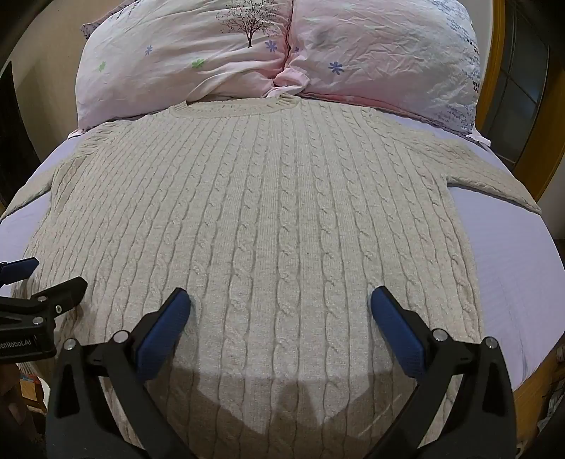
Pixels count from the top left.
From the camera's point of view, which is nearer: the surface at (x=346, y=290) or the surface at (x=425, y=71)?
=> surface at (x=346, y=290)
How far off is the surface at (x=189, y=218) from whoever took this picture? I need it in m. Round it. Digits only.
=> 0.16
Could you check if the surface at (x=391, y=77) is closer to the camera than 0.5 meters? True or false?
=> True.
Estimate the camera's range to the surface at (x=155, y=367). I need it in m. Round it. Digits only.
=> 0.07
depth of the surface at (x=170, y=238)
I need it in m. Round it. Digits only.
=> 0.15
